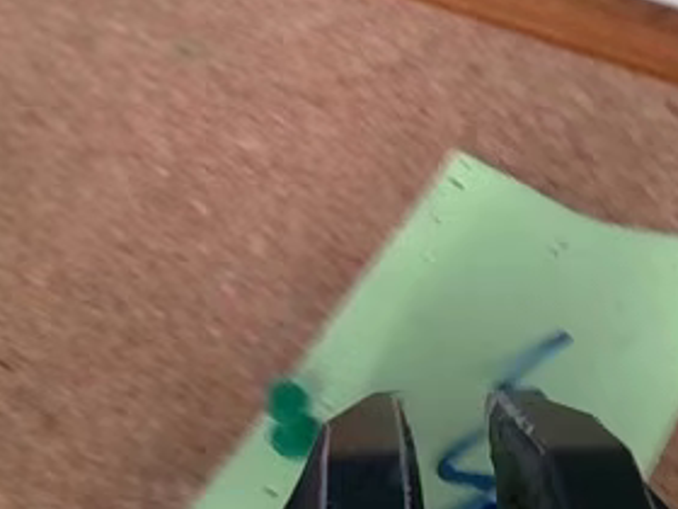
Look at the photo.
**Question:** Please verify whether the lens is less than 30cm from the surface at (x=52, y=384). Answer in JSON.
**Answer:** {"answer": true}

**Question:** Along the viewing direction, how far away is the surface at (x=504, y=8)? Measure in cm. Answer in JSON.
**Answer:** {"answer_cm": 19.3}

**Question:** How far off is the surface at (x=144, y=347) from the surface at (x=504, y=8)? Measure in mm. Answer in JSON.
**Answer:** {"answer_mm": 98}

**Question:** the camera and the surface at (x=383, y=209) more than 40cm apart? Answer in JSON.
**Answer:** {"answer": false}

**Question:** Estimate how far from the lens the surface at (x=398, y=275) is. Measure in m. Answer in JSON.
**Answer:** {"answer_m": 0.154}

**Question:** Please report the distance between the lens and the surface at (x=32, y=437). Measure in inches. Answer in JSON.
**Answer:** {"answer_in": 5.6}

